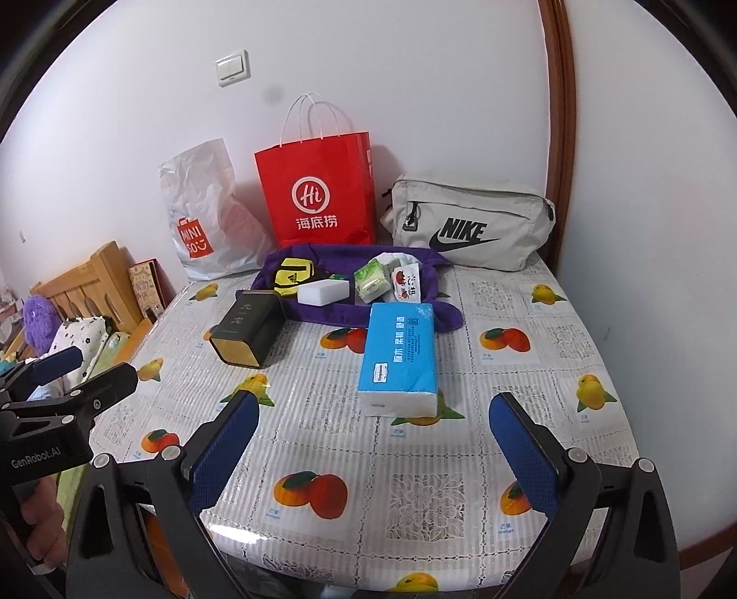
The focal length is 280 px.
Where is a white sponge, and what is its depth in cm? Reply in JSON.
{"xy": [326, 292], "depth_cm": 43.8}
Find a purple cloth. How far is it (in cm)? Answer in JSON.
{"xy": [344, 261], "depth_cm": 61.6}
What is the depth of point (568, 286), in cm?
64.1
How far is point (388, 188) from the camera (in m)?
0.656
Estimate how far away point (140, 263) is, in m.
0.765
